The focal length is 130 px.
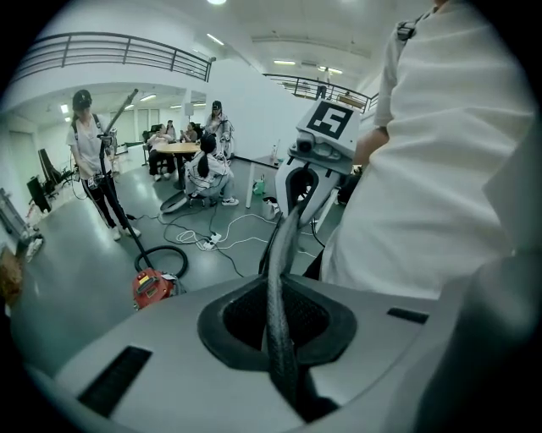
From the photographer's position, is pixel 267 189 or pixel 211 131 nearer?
pixel 211 131

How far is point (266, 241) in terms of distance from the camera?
5.232ft

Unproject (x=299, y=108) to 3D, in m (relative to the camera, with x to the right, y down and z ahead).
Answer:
(0.892, -3.455, 3.476)

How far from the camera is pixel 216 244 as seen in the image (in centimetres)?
137.5

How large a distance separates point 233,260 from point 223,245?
0.24 meters

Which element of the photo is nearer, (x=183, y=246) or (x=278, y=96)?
(x=183, y=246)

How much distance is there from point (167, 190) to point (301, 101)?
4567 millimetres

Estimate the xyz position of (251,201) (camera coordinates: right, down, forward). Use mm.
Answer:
(-393, -213, 2345)

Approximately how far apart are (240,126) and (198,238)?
447.0 centimetres

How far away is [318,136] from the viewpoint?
0.17 meters

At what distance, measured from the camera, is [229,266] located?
1.20m

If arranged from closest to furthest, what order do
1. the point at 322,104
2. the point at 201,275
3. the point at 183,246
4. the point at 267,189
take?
the point at 322,104 < the point at 201,275 < the point at 183,246 < the point at 267,189

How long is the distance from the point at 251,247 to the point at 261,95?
4819 mm

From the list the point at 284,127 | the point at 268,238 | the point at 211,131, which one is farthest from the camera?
the point at 284,127

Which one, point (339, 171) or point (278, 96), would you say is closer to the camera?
point (339, 171)

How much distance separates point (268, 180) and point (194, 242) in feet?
7.69

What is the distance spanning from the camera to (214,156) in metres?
1.61

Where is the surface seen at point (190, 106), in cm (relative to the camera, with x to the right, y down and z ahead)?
(-271.8, -355.5, 304.1)

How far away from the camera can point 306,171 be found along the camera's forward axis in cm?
19.9

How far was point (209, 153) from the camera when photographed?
5.042ft

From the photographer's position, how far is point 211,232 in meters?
1.51

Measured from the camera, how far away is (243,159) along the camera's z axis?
4.73 m

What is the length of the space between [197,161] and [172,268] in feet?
4.35
